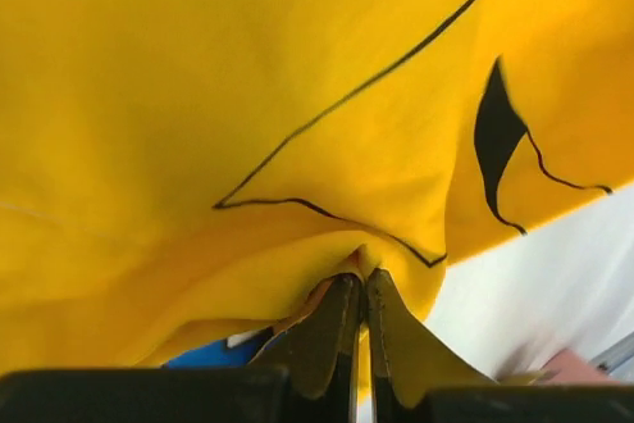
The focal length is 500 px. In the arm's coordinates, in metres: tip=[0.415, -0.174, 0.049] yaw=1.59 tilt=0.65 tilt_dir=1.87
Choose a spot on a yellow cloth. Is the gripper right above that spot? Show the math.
Yellow cloth: at (209, 108)
Where the gripper would land: (315, 232)
Gap right in the picture ≈ -0.025 m
Gap up in the picture ≈ 0.051 m
Picture right, in the arm's axes = (cos(yaw), sin(yaw)) = (cos(1.59), sin(1.59)) = (-0.019, 1.000)
Picture up, in the arm's axes = (-sin(yaw), cos(yaw)) = (-1.000, -0.019)
Move = gap right * picture right + gap up * picture up = -0.025 * (-0.019, 1.000) + 0.051 * (-1.000, -0.019) = (-0.051, -0.026) m
Goal = tip + move = (0.415, -0.174) + (-0.051, -0.026) = (0.364, -0.200) m
Length of the move = sqrt((-0.051)^2 + (-0.026)^2) = 0.057 m
Lined up (within 0.02 m)? 0.057 >= 0.02, so no
